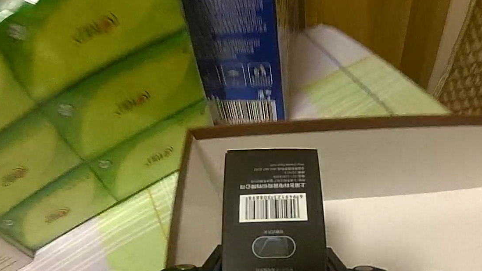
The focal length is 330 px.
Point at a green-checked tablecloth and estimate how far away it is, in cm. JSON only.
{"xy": [129, 220], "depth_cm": 32.3}
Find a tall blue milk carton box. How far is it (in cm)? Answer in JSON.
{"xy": [235, 5], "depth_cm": 24.2}
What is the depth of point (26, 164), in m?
0.223
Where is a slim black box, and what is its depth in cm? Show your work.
Location: (274, 228)
Opposite edges: (220, 247), (326, 245)
Size in the image = √((326 − 220)² + (247 − 245)²) = 106 px
Physical size ≈ 3.9 cm
Depth = focal length × physical size / size in the image = 330 × 3.9 / 106 = 12.1 cm
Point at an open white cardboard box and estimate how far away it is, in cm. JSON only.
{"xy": [436, 154], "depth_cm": 25.1}
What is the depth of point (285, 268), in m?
0.115
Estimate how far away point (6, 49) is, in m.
0.149
